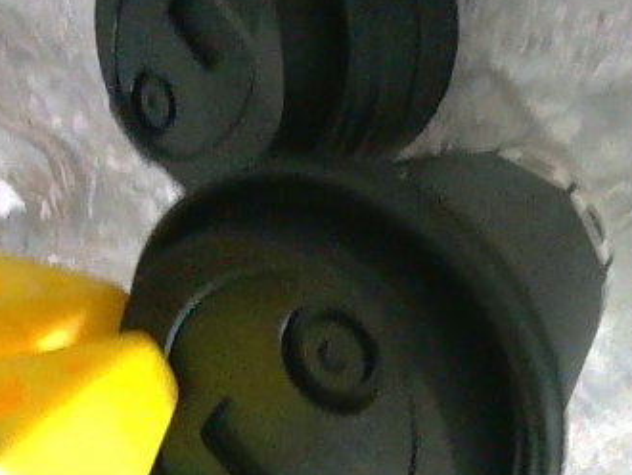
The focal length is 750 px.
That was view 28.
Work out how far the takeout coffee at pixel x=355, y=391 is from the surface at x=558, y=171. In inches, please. about 4.6 inches
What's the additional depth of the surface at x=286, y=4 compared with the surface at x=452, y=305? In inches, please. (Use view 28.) about 2.4 inches
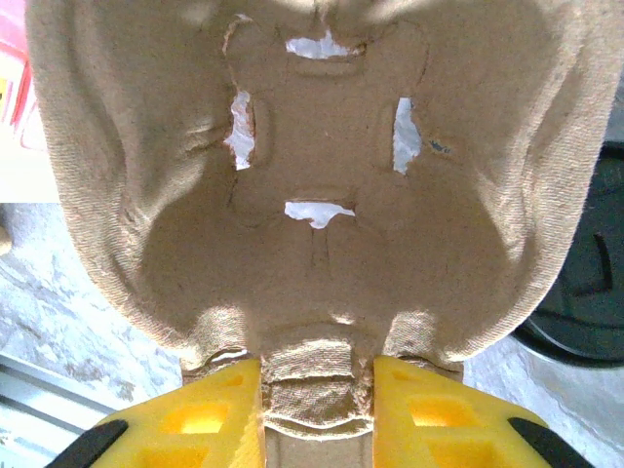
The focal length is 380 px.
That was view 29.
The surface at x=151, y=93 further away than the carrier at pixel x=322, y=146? no
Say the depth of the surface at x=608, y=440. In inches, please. about 9.8 inches
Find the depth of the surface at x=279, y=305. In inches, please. about 3.6 inches
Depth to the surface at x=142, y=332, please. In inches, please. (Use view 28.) about 5.3 inches
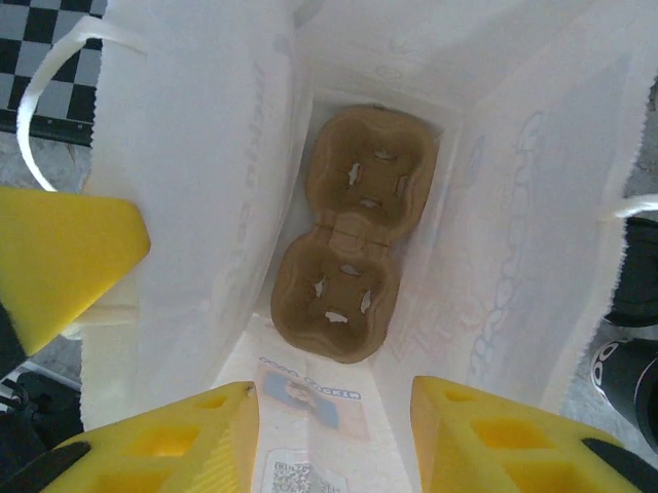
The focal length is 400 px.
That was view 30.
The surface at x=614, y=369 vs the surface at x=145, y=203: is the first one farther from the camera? yes
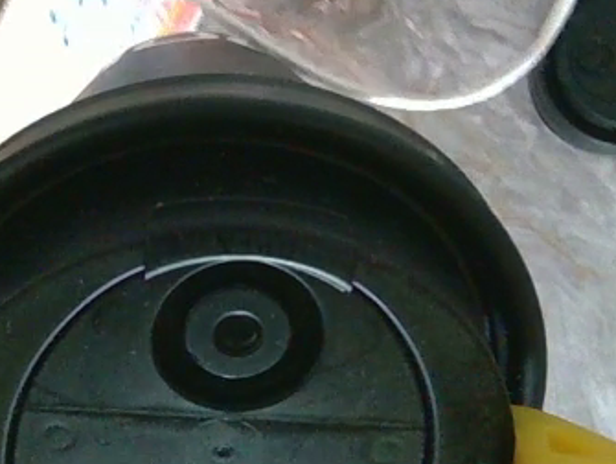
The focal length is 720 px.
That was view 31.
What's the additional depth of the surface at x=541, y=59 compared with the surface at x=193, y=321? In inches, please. about 11.9 inches
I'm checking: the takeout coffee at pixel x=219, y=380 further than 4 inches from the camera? no
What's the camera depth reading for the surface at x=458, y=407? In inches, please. about 3.3 inches
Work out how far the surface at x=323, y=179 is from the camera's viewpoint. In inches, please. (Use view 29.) about 4.0 inches
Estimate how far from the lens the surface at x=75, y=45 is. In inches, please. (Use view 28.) about 11.9 inches
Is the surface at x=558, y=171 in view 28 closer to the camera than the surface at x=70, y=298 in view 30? no
